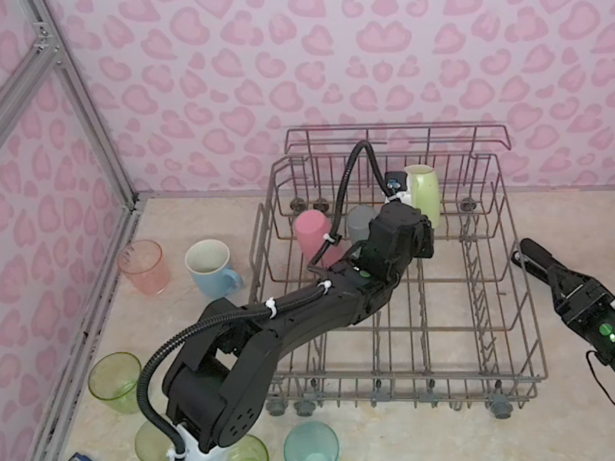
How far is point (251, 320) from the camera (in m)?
0.551
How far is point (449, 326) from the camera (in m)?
1.008
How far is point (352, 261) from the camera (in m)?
0.746
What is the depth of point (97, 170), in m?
1.160
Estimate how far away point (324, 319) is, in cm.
63.5
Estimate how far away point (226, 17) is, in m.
0.948
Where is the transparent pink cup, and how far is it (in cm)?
(151, 267), 99.1 cm
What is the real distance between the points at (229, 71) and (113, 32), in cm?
21.2
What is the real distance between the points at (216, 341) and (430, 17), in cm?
69.7
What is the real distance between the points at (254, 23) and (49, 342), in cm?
69.7
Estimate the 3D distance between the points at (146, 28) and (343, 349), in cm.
68.7
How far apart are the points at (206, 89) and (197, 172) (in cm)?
23.1
